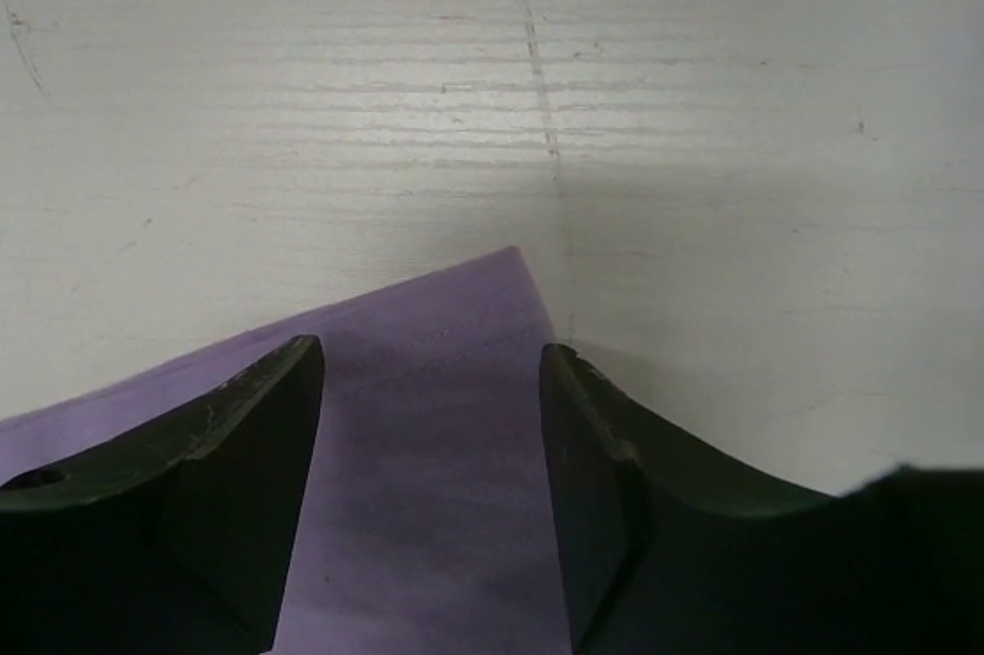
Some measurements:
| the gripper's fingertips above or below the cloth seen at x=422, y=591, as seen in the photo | above |
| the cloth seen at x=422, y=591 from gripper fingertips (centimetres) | 6.1 |
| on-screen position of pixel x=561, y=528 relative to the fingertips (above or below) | below |
